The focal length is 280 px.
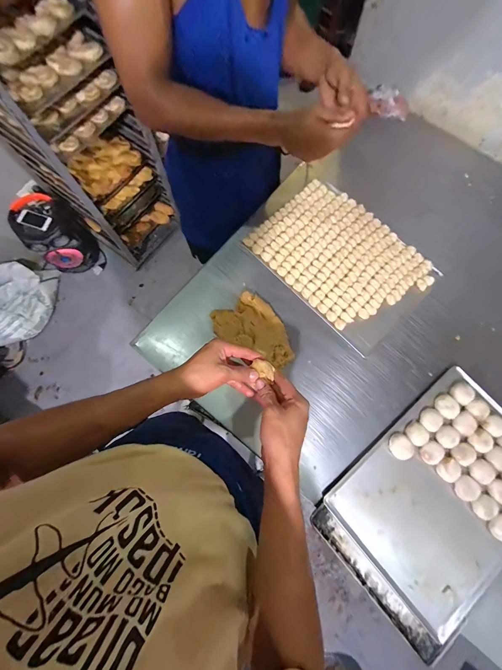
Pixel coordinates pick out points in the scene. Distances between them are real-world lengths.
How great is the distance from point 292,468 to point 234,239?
0.64 metres

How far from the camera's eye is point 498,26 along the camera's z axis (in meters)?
0.76

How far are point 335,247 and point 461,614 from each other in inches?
34.36

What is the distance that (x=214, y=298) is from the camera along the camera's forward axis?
31.45 inches

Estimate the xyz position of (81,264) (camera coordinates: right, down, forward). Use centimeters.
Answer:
(-105.2, -43.6, 173.6)

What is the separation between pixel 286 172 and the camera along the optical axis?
35.57 inches

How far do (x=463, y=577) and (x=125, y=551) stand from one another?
72.1cm

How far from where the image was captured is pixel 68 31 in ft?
2.87

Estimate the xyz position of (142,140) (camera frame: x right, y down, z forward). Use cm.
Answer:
(-49.3, -88.1, 126.4)

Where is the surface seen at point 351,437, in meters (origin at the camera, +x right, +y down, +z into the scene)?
(0.244, 0.249, 0.677)

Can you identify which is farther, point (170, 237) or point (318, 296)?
point (170, 237)

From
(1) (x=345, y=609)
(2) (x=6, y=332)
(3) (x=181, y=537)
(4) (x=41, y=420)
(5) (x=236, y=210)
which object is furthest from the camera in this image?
(2) (x=6, y=332)

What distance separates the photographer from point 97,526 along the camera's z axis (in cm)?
24.4

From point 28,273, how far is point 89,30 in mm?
1245

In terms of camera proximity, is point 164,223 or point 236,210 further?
point 164,223

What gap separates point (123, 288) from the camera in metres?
1.75

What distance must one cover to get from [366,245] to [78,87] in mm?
1079

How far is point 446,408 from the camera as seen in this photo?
650 millimetres

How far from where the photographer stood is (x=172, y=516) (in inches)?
12.65

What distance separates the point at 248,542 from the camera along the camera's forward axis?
0.41 m

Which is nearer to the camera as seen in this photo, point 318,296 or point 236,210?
point 318,296

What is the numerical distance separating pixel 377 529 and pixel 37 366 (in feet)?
6.13

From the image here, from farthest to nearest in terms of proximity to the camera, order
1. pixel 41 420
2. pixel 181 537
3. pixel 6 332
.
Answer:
1. pixel 6 332
2. pixel 41 420
3. pixel 181 537
